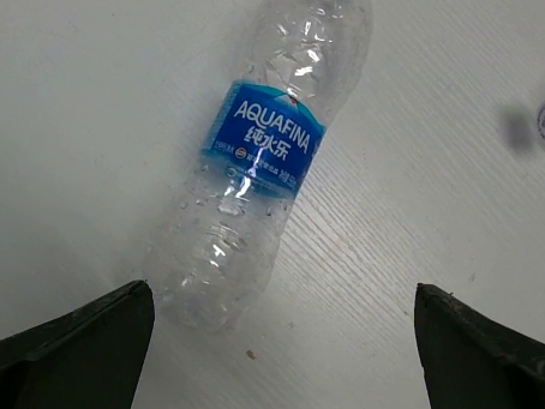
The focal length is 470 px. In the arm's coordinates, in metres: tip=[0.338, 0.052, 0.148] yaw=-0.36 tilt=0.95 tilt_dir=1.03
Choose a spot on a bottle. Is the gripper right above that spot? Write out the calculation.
Bottle: at (209, 266)
Where the gripper would land: (245, 280)
Gap right in the image ≈ -0.019 m
Gap up in the image ≈ 0.008 m
Image right, in the arm's axes = (cos(yaw), sin(yaw)) = (cos(-0.36), sin(-0.36)) = (0.936, -0.352)
Image up, in the arm's axes = (-sin(yaw), cos(yaw)) = (0.352, 0.936)
Move = gap right × image right + gap up × image up = -0.019 × (0.936, -0.352) + 0.008 × (0.352, 0.936) = (-0.015, 0.014) m
Goal = tip + move = (0.338, 0.052) + (-0.015, 0.014) = (0.323, 0.066) m
Distance to move = √((-0.015)² + 0.014²) = 0.021 m
Lined up (within 0.02 m)? 0.021 ≥ 0.02, so no
